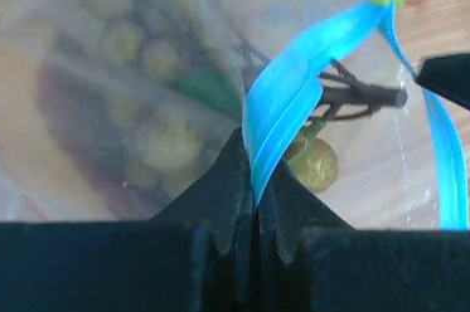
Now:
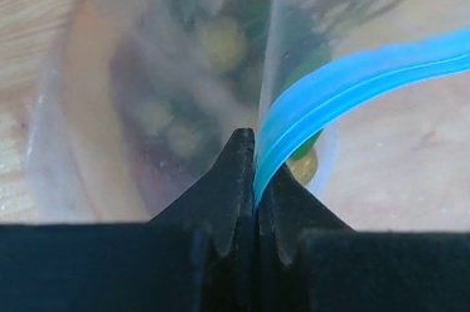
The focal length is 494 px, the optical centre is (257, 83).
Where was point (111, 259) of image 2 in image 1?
on the gripper
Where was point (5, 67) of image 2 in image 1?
out of view
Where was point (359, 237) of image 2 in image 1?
on the gripper
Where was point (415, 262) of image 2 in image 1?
on the gripper
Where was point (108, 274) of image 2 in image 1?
on the gripper
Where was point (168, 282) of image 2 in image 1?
on the gripper
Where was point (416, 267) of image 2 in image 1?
on the gripper
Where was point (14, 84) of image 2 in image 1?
out of view
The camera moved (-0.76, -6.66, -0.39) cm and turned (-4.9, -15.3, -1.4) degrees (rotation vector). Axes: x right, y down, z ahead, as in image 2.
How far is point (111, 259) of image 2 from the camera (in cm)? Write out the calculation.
Same point in image 1: it moves with the camera, so can't triangulate
Estimated depth ~ 3.3 cm
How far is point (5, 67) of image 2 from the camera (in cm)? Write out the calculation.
Same point in image 1: out of view, so can't triangulate
Estimated depth ~ 32.4 cm
